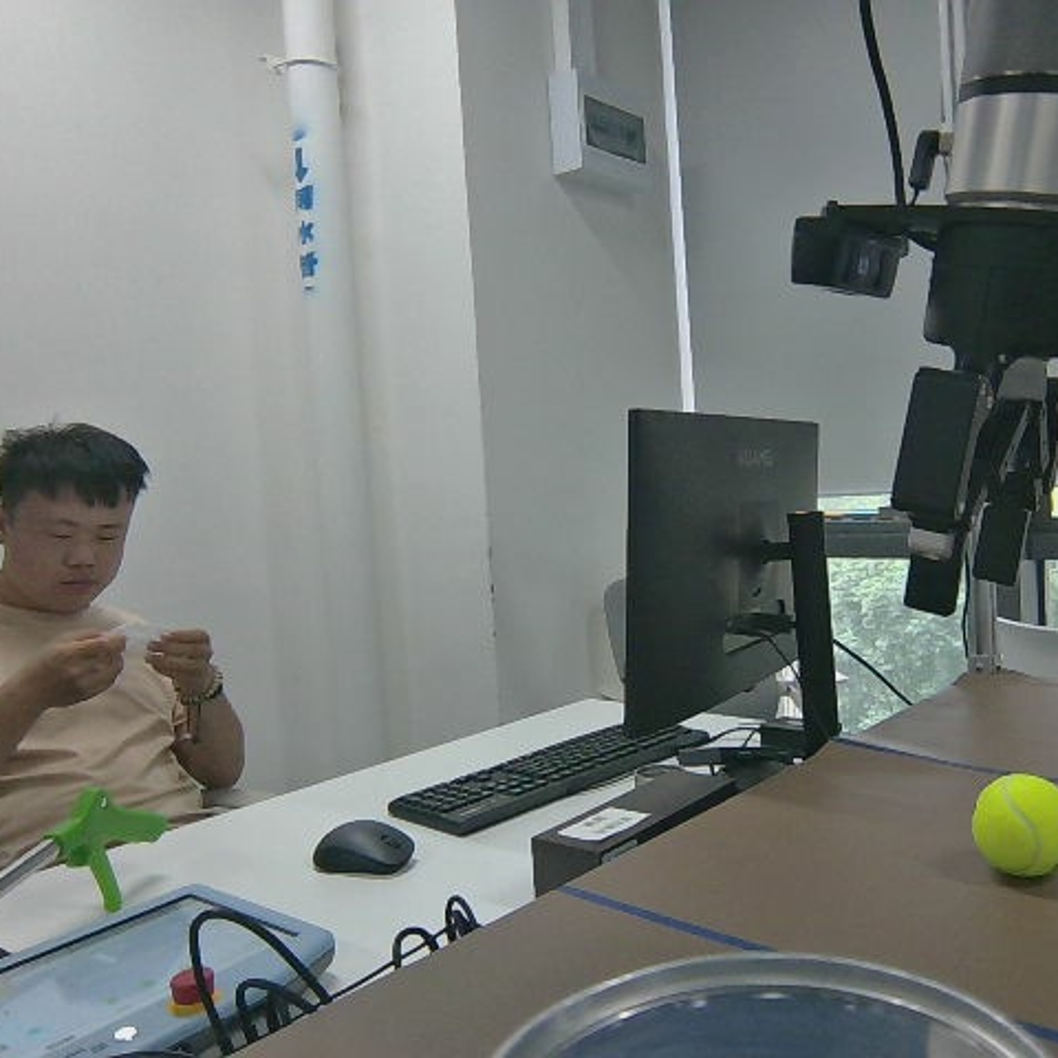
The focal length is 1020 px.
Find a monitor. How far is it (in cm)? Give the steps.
Pixel: (726, 534)
Opposite edges: (731, 698), (736, 418)
Size in pixels = √((736 − 731)² + (698 − 418)²) = 280 px
Actual size ≈ 31.3 cm
Depth = focal length × actual size ÷ size in pixels = 1020 × 31.3 ÷ 280 = 114.0 cm
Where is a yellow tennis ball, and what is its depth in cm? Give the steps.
Pixel: (1023, 816)
Opposite edges: (1024, 774), (1024, 876)
Size in pixels = 876 − 774 = 102 px
Actual size ≈ 6.6 cm
Depth = focal length × actual size ÷ size in pixels = 1020 × 6.6 ÷ 102 = 66.0 cm
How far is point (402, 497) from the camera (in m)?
2.454
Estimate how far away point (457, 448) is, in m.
2.352
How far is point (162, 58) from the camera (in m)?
2.395
